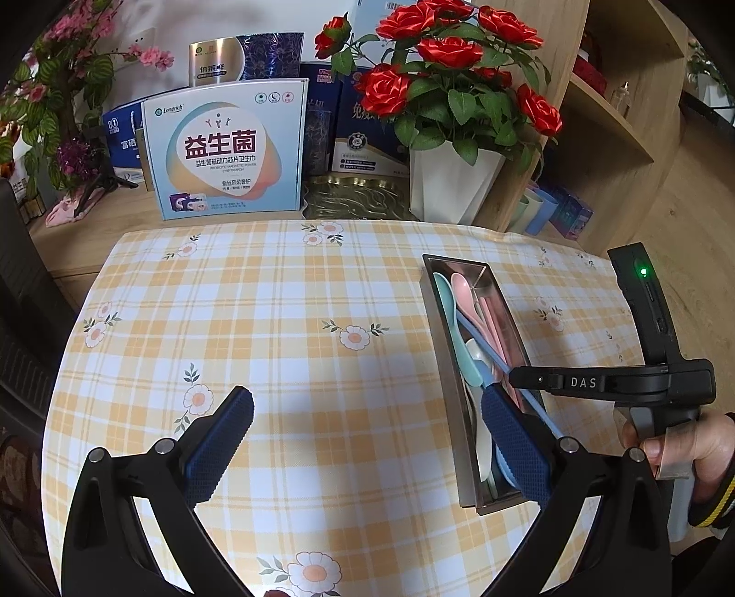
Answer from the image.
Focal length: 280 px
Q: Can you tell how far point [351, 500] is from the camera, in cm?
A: It's roughly 18 cm from the lens.
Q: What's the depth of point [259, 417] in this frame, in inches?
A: The depth is 8 in.
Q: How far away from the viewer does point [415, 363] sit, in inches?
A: 11 in, roughly.
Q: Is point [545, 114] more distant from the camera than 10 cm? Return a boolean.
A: true
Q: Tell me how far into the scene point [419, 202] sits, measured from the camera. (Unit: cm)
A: 47 cm, roughly.
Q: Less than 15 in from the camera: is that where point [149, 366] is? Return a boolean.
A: true
